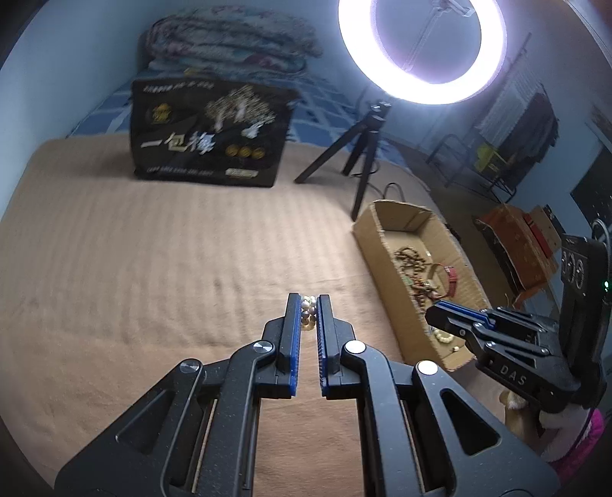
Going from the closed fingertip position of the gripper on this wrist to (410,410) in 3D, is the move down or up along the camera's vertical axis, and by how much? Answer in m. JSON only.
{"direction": "down", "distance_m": 0.023}

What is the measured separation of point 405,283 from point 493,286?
1311 millimetres

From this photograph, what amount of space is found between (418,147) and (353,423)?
2.321m

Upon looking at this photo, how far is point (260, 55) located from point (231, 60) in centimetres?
12.0

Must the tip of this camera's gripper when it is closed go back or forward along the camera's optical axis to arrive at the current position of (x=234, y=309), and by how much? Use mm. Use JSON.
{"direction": "forward", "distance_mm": 105}

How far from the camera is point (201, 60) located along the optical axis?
2.202 feet

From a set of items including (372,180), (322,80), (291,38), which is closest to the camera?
(372,180)

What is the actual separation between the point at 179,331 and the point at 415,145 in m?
2.318

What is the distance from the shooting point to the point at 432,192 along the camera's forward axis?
1.460 meters

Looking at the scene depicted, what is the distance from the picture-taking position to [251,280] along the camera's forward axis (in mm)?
264

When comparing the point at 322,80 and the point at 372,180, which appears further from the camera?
the point at 322,80

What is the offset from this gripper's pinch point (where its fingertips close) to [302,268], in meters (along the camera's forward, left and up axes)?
(0.170, 0.005, 0.000)

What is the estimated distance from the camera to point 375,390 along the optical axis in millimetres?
57

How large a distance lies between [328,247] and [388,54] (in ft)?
0.958

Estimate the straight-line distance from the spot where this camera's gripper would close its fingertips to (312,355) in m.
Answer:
0.135

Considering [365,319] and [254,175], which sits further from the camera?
[254,175]

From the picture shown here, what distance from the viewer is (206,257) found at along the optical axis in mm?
260

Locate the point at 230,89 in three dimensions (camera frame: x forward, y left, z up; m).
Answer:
(0.250, 0.099, 0.198)

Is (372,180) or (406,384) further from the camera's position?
(372,180)

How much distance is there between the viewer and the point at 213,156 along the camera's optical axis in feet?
1.018

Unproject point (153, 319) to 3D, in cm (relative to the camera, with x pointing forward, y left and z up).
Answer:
(19.4, 15.5, -7.9)

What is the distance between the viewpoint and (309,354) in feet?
0.761

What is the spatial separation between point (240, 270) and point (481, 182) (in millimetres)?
3076

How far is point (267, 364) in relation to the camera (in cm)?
7.4

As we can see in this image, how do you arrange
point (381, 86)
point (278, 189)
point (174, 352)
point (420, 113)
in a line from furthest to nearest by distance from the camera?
point (420, 113) → point (278, 189) → point (381, 86) → point (174, 352)

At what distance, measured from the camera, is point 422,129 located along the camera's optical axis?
1805 millimetres

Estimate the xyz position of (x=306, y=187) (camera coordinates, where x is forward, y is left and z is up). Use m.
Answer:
(0.410, 0.000, 0.095)
